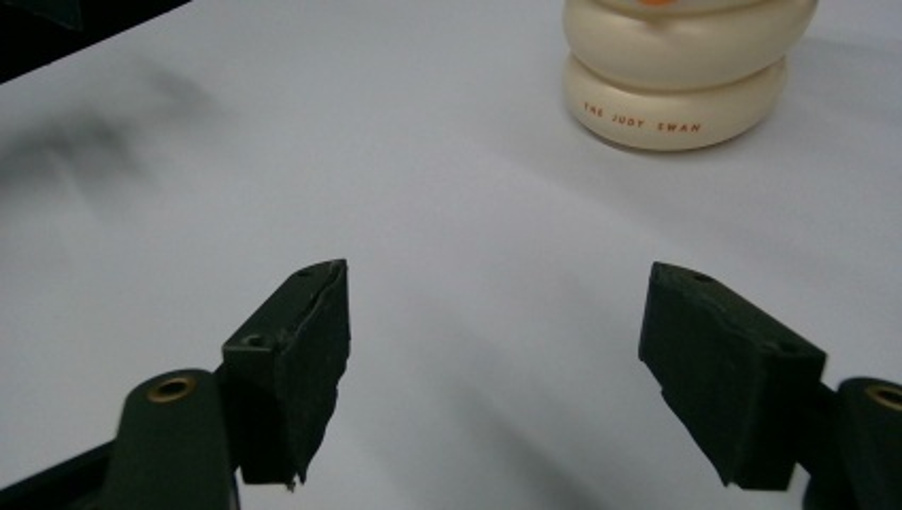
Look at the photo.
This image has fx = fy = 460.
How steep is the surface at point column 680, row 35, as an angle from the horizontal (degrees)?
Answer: 71
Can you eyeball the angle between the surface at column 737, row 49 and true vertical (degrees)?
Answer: 7
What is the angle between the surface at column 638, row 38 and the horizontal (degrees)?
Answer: 75
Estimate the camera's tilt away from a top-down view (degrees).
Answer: 41
